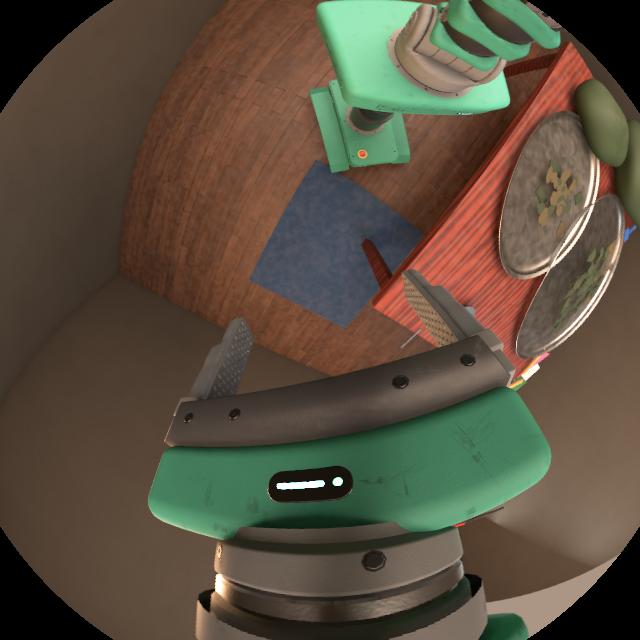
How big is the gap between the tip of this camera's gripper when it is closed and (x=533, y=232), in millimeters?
1035

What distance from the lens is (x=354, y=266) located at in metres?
1.529

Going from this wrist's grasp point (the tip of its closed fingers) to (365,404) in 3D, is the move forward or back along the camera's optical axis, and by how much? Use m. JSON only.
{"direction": "back", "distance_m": 0.097}

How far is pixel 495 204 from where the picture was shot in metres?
0.571

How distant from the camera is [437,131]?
942mm

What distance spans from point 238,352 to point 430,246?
754mm

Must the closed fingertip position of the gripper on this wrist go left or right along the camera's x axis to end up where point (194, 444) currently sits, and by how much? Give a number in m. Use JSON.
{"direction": "left", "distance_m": 0.042}

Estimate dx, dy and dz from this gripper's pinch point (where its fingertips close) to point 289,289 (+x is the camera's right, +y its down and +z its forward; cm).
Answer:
(-22.4, -21.2, 149.5)

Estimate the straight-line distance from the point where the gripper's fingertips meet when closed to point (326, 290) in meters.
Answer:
1.510

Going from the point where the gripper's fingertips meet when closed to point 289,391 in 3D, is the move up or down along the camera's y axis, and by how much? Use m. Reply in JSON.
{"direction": "down", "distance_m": 0.031}

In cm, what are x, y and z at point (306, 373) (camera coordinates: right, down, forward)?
(-12.5, 49.5, 208.1)

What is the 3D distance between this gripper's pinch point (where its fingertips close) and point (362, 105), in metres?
0.454

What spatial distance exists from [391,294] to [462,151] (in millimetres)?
1203

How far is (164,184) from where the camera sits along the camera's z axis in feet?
3.756

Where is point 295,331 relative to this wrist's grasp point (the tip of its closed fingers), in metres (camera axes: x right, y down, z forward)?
(-0.206, 0.105, 1.751)

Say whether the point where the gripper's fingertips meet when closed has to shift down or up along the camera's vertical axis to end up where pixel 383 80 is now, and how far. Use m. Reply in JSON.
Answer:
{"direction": "up", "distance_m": 0.414}

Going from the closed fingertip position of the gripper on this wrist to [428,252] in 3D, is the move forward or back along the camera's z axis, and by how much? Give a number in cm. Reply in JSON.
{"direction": "forward", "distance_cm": 55.5}

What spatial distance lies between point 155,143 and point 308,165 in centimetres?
111.9

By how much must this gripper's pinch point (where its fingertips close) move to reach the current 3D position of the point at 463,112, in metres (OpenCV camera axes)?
(0.296, -0.422, 0.115)

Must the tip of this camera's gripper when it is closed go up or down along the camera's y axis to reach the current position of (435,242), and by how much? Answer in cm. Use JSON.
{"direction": "up", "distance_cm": 25.5}
